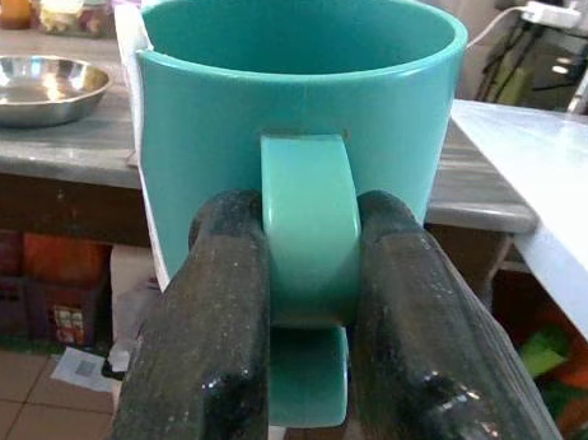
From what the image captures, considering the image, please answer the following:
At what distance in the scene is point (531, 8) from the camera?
0.775m

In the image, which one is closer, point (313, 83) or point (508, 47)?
point (313, 83)

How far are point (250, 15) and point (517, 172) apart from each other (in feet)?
1.410

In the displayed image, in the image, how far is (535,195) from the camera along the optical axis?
467 millimetres

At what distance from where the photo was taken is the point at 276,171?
8.3 cm

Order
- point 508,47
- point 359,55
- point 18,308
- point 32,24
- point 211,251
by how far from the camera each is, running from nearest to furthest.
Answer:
1. point 211,251
2. point 359,55
3. point 32,24
4. point 508,47
5. point 18,308

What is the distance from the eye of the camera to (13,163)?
0.393 metres

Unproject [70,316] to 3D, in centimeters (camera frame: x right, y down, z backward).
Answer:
(-48.0, 20.6, -109.3)

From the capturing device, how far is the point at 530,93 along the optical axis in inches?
34.51

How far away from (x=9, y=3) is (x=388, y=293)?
0.848 meters

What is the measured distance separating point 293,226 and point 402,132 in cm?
3.5

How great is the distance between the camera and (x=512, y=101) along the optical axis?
0.919 meters

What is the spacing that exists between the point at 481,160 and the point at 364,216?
471 mm

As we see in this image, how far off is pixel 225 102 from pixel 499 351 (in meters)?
0.055

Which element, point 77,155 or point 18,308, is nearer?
point 77,155

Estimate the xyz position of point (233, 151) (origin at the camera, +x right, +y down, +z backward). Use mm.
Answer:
(-11, -13, -94)

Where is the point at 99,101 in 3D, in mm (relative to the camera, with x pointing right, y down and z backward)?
(-184, -113, -471)

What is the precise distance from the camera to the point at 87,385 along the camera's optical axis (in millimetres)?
1066

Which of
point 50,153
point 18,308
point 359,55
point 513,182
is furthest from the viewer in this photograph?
point 18,308

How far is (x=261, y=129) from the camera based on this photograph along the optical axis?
8.9 cm

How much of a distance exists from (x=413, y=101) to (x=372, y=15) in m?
0.061

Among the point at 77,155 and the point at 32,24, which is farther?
the point at 32,24

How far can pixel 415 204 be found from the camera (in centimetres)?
12.2
